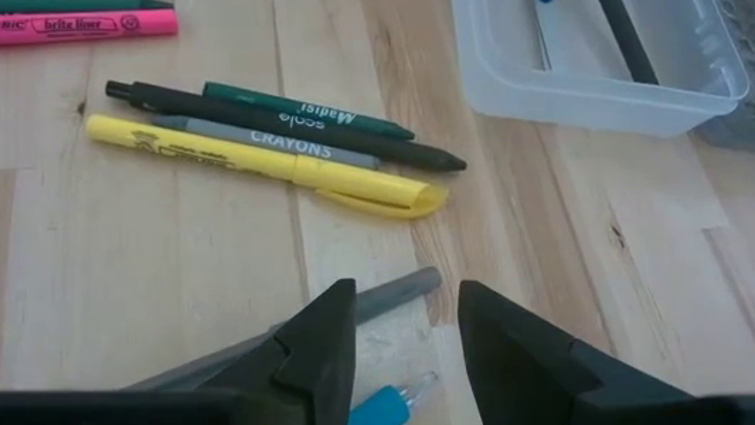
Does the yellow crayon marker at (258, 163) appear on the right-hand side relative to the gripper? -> no
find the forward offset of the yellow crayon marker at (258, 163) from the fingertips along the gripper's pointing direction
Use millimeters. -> approx. 74 mm
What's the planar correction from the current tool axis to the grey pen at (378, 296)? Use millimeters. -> left: 6 mm, then down: 31 mm
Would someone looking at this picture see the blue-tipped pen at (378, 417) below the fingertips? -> yes
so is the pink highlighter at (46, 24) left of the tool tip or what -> yes
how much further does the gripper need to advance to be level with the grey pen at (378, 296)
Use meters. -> approx. 0.053 m
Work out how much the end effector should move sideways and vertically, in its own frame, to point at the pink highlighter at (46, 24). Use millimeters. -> left: 132 mm, then up: 64 mm
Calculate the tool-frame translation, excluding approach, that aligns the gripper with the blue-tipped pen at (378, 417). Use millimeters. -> left: 7 mm, then down: 56 mm
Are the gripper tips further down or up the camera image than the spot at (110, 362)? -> up
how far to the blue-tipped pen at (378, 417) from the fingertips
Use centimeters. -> approx. 6.0 cm
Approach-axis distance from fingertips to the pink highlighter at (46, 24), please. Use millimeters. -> approx. 91 mm
